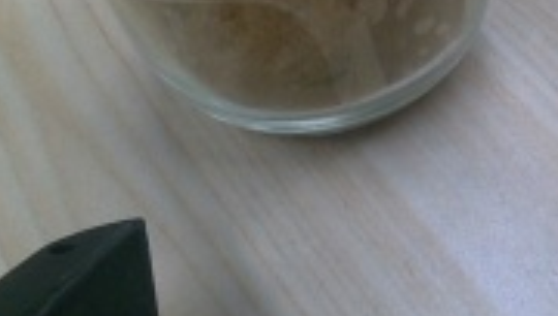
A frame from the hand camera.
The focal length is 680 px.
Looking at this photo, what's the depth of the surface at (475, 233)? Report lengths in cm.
13.3 centimetres, roughly.
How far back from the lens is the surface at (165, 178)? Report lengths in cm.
Its depth is about 15.5 centimetres.
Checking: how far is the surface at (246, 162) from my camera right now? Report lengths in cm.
It's about 15.4 centimetres away.
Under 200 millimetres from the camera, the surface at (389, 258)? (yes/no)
yes
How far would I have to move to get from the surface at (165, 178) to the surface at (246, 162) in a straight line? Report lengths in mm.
Straight line: 18 millimetres.
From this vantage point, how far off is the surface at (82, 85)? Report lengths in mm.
174 millimetres from the camera.
